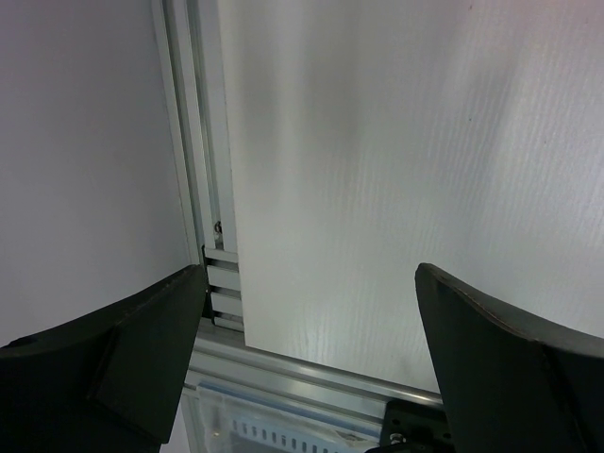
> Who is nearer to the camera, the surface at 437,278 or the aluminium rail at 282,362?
The surface at 437,278.
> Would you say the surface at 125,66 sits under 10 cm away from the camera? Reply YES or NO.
NO.
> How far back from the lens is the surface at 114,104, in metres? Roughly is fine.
Approx. 0.24 m.
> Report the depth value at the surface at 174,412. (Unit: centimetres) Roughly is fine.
Approx. 12 cm.
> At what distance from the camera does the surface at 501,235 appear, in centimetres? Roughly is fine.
Approx. 22 cm.
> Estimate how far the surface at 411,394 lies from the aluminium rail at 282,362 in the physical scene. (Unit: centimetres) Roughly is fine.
Approx. 11 cm.
